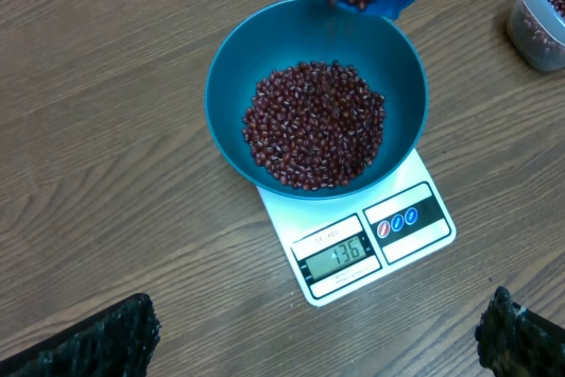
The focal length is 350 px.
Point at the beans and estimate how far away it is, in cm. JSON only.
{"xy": [315, 123], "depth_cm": 30.2}
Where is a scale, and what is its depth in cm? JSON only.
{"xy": [415, 229], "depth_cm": 32.1}
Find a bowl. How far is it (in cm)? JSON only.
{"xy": [227, 79], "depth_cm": 28.4}
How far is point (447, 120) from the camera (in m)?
0.37
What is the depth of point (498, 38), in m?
0.39
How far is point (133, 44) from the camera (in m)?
0.39
